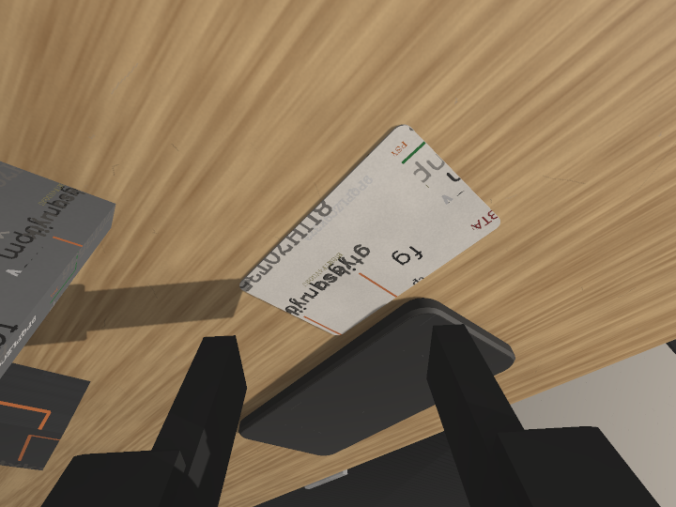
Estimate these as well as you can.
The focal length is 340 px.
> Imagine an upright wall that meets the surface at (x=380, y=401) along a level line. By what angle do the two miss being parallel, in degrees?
90
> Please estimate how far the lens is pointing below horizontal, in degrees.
48
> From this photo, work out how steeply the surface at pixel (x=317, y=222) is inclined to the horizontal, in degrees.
0
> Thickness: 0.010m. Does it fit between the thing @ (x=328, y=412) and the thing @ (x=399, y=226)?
No
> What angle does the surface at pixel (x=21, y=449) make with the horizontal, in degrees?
0
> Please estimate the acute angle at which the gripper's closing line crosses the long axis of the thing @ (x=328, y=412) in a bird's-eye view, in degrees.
49
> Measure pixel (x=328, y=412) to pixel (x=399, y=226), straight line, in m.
0.130
